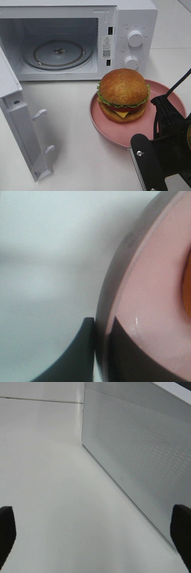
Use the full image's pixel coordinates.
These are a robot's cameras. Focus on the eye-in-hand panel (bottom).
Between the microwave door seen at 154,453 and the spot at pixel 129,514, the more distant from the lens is the spot at pixel 129,514.
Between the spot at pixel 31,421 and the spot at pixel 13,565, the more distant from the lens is the spot at pixel 31,421.
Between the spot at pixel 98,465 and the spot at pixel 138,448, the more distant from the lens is the spot at pixel 98,465.
